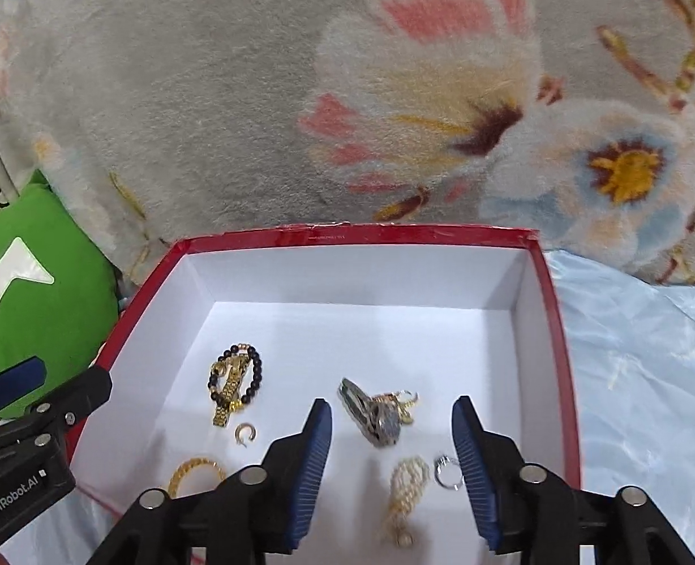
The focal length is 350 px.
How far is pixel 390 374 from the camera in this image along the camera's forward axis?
275mm

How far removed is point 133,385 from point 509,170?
36.4cm

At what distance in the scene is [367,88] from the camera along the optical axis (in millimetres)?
221

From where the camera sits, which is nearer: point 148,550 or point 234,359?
point 148,550

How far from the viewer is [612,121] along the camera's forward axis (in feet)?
0.589

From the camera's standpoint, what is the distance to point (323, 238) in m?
0.291

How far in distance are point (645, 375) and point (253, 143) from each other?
0.387 m

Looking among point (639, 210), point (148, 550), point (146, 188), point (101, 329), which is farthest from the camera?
point (101, 329)

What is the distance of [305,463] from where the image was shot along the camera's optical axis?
8.2 cm

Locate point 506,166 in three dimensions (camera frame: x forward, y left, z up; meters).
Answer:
(0.243, -0.120, 0.093)

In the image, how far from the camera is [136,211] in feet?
1.140

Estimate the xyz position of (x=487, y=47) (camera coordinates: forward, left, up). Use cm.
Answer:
(17.5, -8.2, 15.4)

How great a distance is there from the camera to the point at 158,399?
289mm

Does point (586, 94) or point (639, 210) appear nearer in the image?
point (586, 94)

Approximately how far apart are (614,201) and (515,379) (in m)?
0.175

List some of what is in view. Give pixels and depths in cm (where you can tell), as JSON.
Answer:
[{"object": "ring", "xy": [447, 472]}, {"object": "grey floral blanket", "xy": [390, 82], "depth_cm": 21.3}, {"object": "silver clip", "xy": [374, 412], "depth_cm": 24.5}, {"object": "box", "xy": [355, 233], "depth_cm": 28.2}]

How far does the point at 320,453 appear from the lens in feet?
0.314

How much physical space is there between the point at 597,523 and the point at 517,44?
0.802 feet
